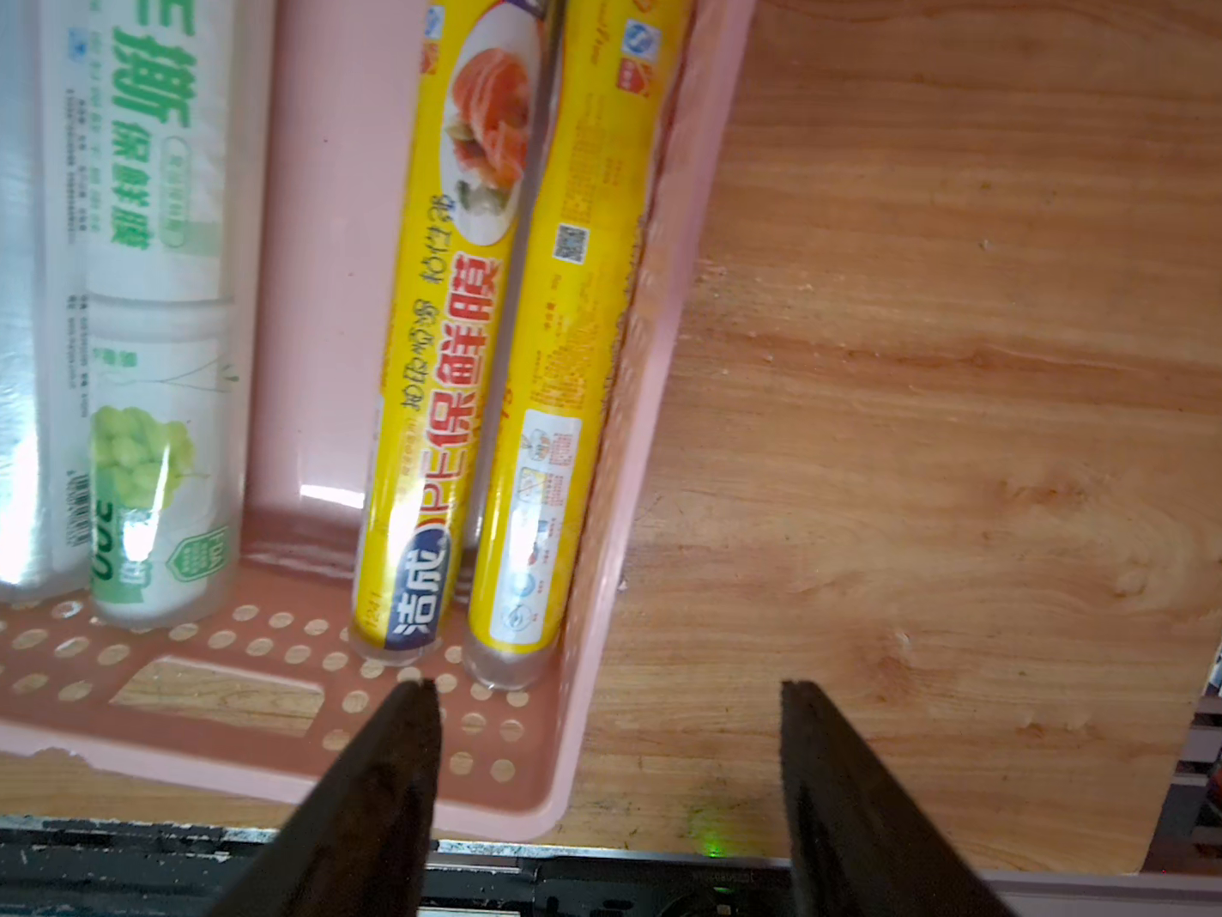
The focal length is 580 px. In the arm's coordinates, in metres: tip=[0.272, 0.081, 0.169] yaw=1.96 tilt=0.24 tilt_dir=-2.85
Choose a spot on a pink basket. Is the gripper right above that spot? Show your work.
Pink basket: at (16, 678)
Going straight down, the gripper lands at: (621, 515)
Gap right in the image: about -0.206 m
Gap up in the image: about -0.062 m
Image right, in the arm's axes = (cos(yaw), sin(yaw)) = (cos(1.96), sin(1.96)) = (-0.379, 0.925)
Image up, in the arm's axes = (-sin(yaw), cos(yaw)) = (-0.925, -0.379)
Move = gap right * image right + gap up * image up = -0.206 * (-0.379, 0.925) + (-0.062) * (-0.925, -0.379) = (0.135, -0.167) m
New position = tip + move = (0.272, 0.081) + (0.135, -0.167) = (0.407, -0.086) m
Distance to move = sqrt(0.135^2 + (-0.167)^2) = 0.215 m
Lined up (within 0.02 m)? 0.215 >= 0.02, so no
